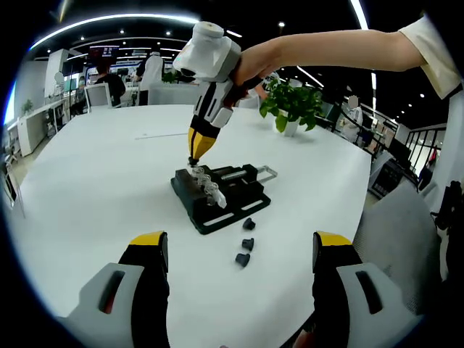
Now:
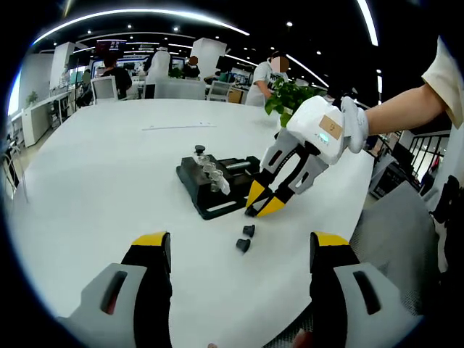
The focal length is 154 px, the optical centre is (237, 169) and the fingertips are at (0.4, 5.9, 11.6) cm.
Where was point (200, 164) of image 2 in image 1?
[194, 177]
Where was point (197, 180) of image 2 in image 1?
[192, 194]
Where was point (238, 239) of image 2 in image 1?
[238, 254]
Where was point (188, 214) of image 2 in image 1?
[185, 228]
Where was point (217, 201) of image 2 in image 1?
[214, 214]
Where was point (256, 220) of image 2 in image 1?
[254, 233]
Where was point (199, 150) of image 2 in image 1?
[192, 162]
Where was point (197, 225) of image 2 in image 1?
[194, 239]
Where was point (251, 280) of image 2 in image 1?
[250, 290]
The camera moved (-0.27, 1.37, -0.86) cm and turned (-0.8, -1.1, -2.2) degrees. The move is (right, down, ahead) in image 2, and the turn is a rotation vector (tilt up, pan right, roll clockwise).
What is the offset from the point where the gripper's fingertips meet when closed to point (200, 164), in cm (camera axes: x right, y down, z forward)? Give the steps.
Same point in image 1: (194, 177)
Lens distortion: small
With the camera's turn undone = (194, 177) rotated by (0.8, 1.1, 2.2) degrees = (197, 173)
Disparity in y = 173 - 164 = 9 px, too small to triangulate
Depth ≈ 25.3 cm
Right of the camera = (x - centre x) * depth / focal length = (200 - 237) * 25.3 / 154 = -6.1 cm
Down from the camera = (y - centre y) * depth / focal length = (164 - 169) * 25.3 / 154 = -0.8 cm
From the fingertips = (right, down, depth) - fingertips = (-6.1, -0.8, 25.3) - (0.4, 5.9, 11.6) = (-6.5, -6.7, 13.7) cm
Is that point where the fingertips would close? no
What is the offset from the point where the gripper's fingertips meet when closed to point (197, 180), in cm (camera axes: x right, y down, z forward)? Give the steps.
Same point in image 1: (192, 194)
Lens distortion: small
With the camera's turn undone = (192, 194) rotated by (0.8, 1.1, 2.2) degrees = (194, 190)
Disparity in y = 190 - 180 = 10 px
Pixels from centre = 190 - 169 = 21 px
Depth = (focal length * move down - pixels from centre * move ahead) / disparity = (154 * 1.37 - 21 * (-0.86)) / 10 = (210.98 - (-18.06)) / 10 = 229.04 / 10 = 22.9 cm
Right of the camera ≈ -6.0 cm
Down from the camera ≈ 1.8 cm
From the fingertips = (right, down, depth) - fingertips = (-6.0, 1.8, 22.9) - (0.4, 5.9, 11.6) = (-6.4, -4.1, 11.3) cm
Is that point where the fingertips would close? no
